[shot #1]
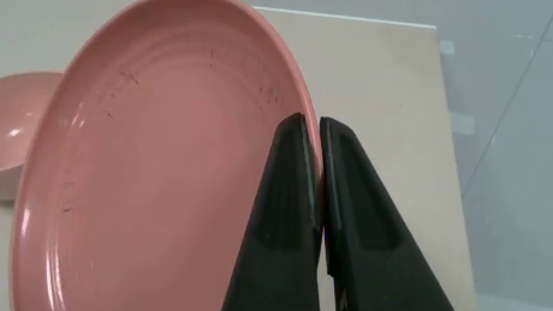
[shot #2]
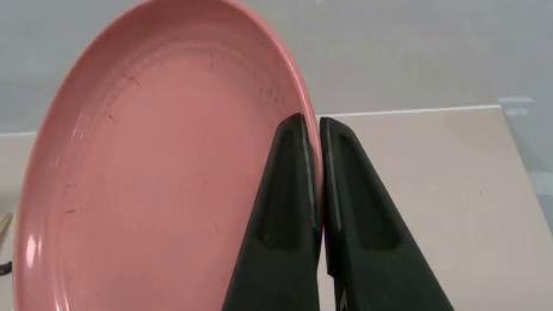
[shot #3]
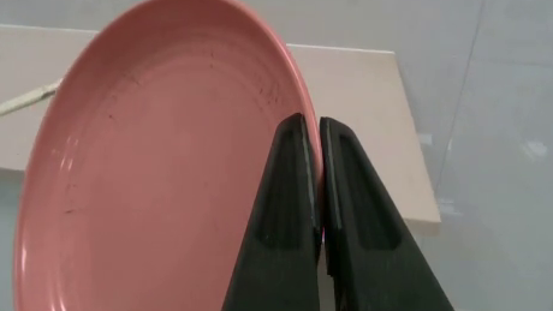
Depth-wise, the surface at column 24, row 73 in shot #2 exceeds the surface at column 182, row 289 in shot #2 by 72.4 centimetres.
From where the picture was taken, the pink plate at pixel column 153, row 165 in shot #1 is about 17.5 centimetres away.
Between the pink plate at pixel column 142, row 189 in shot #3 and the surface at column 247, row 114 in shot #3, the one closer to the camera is the surface at column 247, row 114 in shot #3.
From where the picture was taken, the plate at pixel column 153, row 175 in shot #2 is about 17.2 centimetres away.
